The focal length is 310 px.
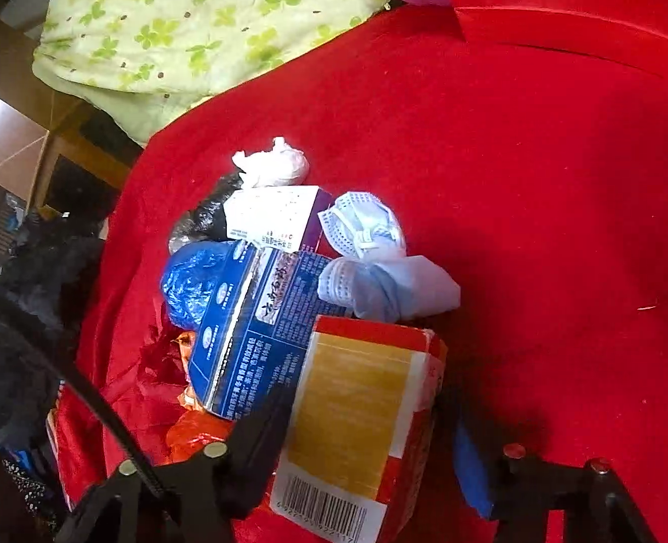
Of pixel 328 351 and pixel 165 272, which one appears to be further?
pixel 165 272

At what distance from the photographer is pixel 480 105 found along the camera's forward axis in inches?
6.95

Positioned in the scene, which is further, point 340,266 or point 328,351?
point 340,266

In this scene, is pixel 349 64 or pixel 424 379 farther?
pixel 349 64

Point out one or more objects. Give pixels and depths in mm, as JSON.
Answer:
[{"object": "blue box", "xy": [255, 325], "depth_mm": 137}, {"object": "white box", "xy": [276, 216], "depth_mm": 205}, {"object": "blue wrapper", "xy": [190, 279], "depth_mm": 185}]

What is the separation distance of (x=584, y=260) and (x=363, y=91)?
25.3cm

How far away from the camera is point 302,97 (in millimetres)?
357

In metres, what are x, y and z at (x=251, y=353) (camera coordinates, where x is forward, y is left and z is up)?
(0.136, 0.038, -0.037)

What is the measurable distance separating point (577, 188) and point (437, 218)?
8.0 cm

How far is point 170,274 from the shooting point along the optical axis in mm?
202

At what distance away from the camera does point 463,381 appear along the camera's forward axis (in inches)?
4.62

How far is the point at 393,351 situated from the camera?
0.090 m

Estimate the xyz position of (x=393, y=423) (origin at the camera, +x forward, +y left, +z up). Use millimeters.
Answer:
(81, -17, -44)

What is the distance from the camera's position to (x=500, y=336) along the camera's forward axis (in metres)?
0.116

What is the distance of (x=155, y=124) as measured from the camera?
32.03 inches

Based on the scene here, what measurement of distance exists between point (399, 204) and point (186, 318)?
153mm

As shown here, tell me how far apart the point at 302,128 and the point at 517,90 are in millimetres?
216

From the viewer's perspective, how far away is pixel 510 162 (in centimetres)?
14.7
